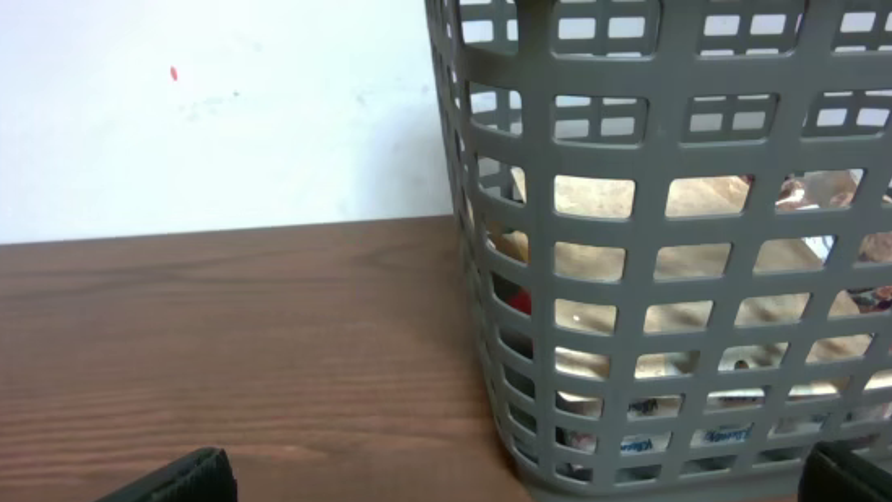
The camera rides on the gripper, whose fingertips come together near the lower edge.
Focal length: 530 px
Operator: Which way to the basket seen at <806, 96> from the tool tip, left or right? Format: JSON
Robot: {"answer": "right"}
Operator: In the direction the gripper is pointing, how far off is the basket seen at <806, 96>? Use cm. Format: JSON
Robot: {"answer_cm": 8.2}
